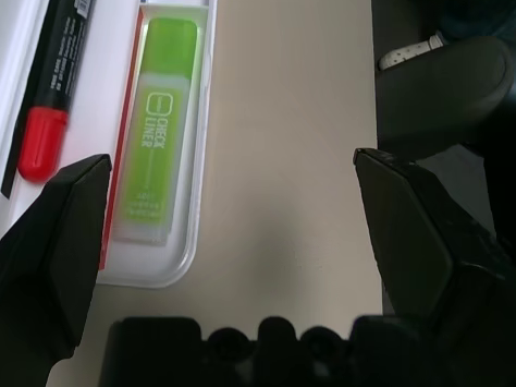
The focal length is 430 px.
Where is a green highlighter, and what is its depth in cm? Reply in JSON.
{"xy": [146, 201], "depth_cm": 18.4}
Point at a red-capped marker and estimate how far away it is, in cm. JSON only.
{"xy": [46, 122], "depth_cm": 19.5}
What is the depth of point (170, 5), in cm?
22.2
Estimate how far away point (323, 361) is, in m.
0.060
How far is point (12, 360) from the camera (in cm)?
7.3
